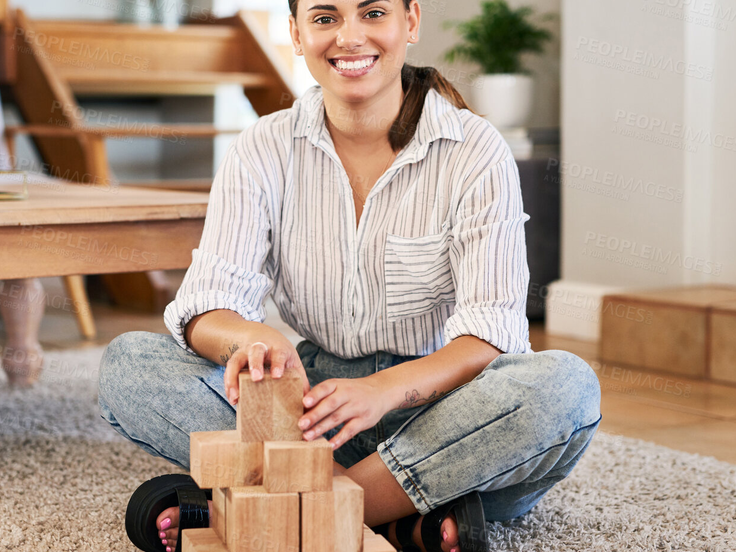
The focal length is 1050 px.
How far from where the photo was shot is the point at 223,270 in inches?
55.1

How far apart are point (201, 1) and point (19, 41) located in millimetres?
1720

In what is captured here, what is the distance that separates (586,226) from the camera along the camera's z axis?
10.8 feet

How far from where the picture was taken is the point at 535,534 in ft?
4.76

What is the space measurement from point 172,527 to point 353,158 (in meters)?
0.56

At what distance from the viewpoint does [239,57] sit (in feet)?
14.9

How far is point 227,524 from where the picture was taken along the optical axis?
1.13 metres

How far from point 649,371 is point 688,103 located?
0.78m

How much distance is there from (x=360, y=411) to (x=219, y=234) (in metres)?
0.38

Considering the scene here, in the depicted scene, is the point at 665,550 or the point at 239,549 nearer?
the point at 239,549

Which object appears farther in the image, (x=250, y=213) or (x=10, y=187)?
(x=10, y=187)

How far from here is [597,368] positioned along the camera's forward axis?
283 centimetres

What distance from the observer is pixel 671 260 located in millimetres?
3088

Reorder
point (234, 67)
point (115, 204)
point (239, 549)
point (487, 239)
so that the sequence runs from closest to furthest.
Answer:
point (239, 549)
point (487, 239)
point (115, 204)
point (234, 67)

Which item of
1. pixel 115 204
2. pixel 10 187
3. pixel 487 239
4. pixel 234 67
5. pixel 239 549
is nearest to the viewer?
pixel 239 549

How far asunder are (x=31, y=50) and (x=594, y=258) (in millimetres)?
2206

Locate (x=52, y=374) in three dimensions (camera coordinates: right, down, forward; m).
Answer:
(-0.78, 0.25, 2.58)

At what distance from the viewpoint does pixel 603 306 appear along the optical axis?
2933 mm

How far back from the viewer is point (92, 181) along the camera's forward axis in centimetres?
337

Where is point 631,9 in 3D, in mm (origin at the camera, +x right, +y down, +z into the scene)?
(775, -784, 3113)

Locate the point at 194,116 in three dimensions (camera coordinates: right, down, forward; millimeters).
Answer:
(-904, -830, 5419)

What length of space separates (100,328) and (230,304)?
7.00ft
